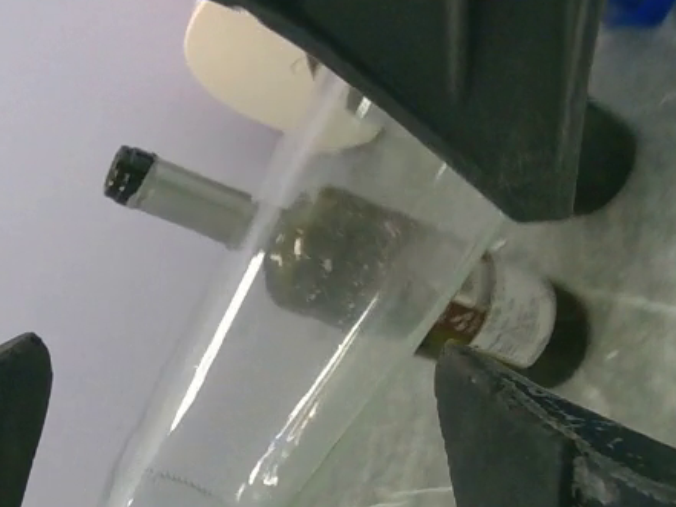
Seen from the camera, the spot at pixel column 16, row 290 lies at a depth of 57.1cm.
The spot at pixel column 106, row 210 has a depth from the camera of 63.0cm.
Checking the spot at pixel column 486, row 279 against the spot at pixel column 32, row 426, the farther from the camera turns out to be the spot at pixel column 486, row 279.
